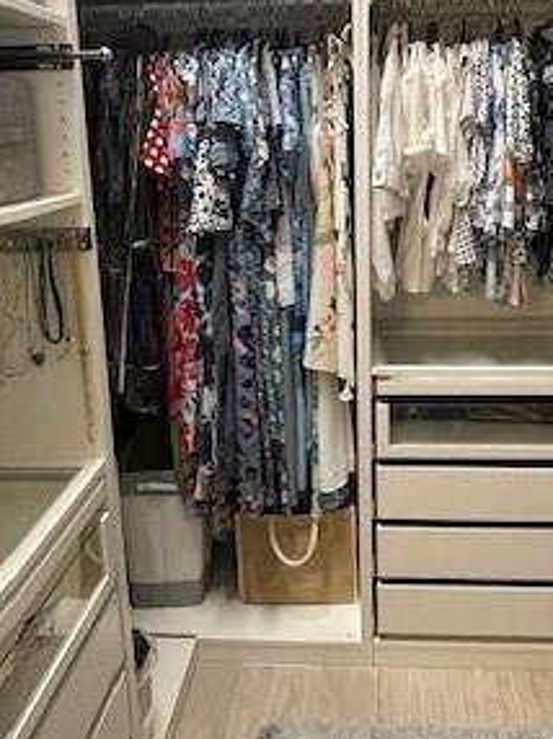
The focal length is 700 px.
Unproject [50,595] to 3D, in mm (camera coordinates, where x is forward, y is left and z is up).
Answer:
(1252, 369, -361)

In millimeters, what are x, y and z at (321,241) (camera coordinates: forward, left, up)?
(1749, -119, 336)

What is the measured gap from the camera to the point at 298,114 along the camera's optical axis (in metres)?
1.66

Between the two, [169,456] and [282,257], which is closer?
[282,257]

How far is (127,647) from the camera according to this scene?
1553 millimetres

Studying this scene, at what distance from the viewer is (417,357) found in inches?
76.8

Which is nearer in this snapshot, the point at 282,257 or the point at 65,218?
the point at 65,218

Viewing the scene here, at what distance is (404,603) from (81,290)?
1.23 meters

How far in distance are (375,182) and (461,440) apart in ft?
2.35

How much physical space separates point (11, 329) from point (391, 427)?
969 mm

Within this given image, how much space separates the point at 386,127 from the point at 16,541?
117 cm

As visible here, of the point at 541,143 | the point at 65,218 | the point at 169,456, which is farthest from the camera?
the point at 169,456

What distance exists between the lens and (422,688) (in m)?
1.97

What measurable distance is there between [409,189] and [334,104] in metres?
0.28

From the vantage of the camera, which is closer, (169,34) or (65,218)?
(65,218)

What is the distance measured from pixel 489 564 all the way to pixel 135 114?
1480mm

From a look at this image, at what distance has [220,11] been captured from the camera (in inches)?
73.0

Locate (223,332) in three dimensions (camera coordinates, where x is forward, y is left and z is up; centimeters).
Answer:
(184, 13, 11)

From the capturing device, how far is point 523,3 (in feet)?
5.78

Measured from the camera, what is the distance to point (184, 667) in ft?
6.57

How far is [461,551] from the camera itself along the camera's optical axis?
1.90m

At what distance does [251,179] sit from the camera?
1.67 meters

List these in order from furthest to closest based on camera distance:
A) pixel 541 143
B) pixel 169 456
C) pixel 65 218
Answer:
1. pixel 169 456
2. pixel 541 143
3. pixel 65 218
